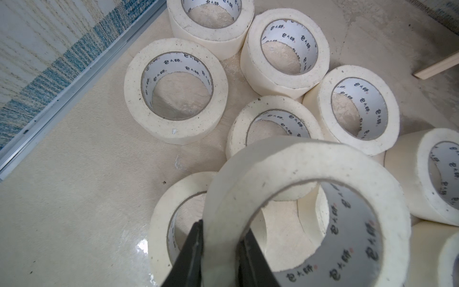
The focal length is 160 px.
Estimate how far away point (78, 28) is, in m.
0.222
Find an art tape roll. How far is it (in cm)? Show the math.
Location: (172, 55)
Edges: (135, 56), (218, 122)
Apparent span = √((218 − 135)² + (122 − 56)²) = 106 px
Real span ≈ 11.8 cm
Depth = focal length × real span ÷ apparent span = 160 × 11.8 ÷ 106 = 17.8 cm
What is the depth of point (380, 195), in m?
0.078
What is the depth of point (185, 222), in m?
0.188
